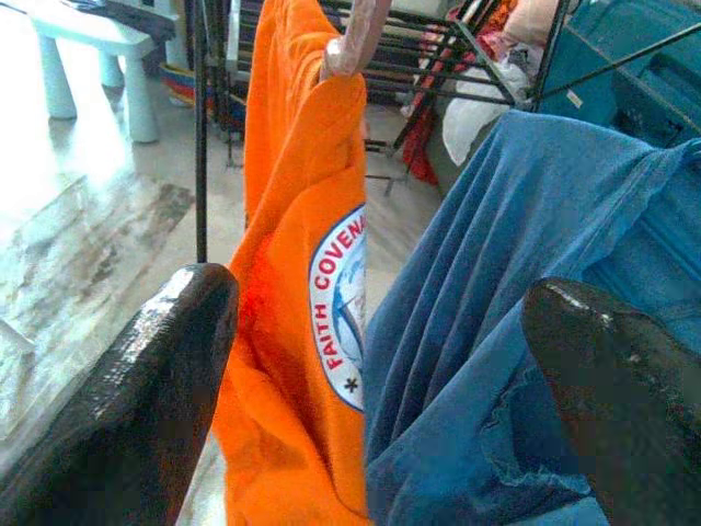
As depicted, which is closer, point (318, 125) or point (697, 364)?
point (697, 364)

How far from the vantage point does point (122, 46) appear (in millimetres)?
1049

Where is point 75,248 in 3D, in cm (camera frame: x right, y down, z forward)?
(-60.5, -2.9, 94.9)

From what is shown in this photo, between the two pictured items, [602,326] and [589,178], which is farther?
[589,178]

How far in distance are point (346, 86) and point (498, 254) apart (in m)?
0.238

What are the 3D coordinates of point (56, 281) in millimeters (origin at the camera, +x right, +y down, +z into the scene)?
(-605, 40, 889)

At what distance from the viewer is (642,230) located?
0.247m

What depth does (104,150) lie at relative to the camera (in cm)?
116.8

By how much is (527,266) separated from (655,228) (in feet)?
0.291

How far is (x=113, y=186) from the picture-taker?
3.583 ft

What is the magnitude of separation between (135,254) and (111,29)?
572 mm

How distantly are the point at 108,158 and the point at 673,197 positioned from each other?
1.253m

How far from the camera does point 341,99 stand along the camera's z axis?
0.149 metres

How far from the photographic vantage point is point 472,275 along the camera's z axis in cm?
37.2

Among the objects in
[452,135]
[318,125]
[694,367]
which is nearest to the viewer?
[694,367]

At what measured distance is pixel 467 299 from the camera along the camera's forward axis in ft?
1.230

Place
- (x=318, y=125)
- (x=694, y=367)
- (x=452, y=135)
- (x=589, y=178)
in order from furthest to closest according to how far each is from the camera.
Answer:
1. (x=452, y=135)
2. (x=589, y=178)
3. (x=318, y=125)
4. (x=694, y=367)

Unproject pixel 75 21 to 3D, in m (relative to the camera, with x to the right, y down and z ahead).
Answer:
(-0.667, -0.577, 1.046)

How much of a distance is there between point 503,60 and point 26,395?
3.885 feet

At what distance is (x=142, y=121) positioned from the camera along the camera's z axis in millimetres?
1182

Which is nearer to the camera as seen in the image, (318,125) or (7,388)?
(318,125)

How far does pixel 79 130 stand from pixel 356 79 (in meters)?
1.325

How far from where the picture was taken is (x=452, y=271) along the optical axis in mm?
395
